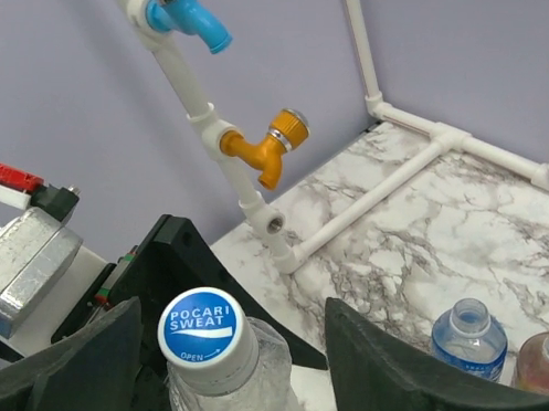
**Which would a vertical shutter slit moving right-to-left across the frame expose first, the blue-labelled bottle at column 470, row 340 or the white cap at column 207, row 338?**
the blue-labelled bottle

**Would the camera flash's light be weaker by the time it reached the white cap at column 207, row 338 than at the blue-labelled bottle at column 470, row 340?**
no

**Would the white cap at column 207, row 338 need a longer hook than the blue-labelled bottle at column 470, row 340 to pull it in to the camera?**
no

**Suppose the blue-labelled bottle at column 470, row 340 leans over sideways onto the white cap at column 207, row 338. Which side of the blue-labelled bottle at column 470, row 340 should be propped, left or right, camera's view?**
left

